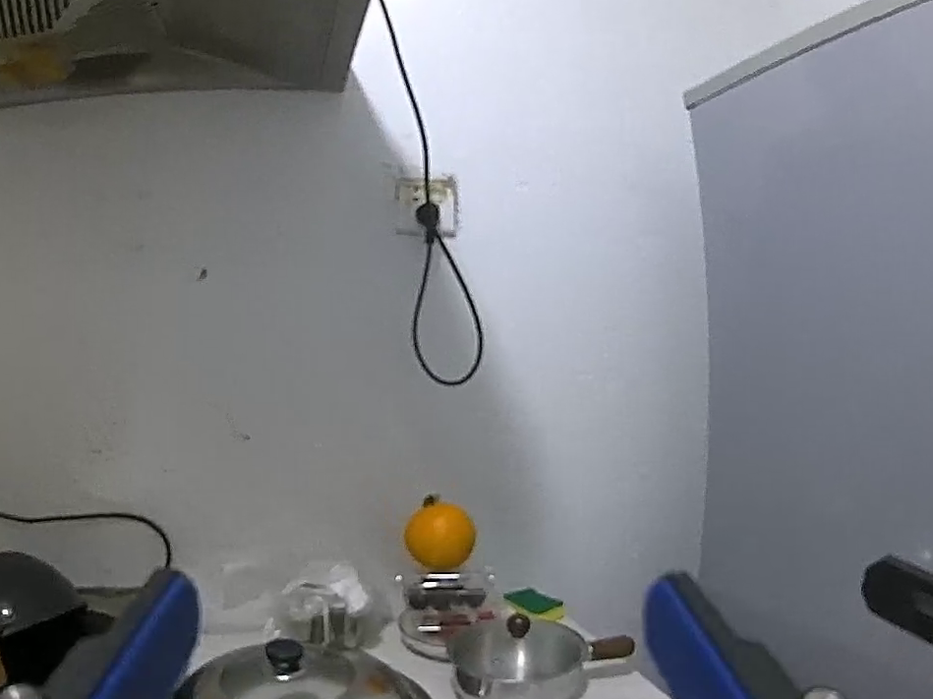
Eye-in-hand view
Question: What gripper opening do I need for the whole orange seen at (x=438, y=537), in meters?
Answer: ~0.092 m.

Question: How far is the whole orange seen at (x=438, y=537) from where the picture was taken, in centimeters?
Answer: ~76.5 cm.

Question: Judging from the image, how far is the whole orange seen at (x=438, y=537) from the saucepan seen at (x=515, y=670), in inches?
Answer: ~7.8 in.

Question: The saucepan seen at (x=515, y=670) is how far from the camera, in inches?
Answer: ~26.4 in.

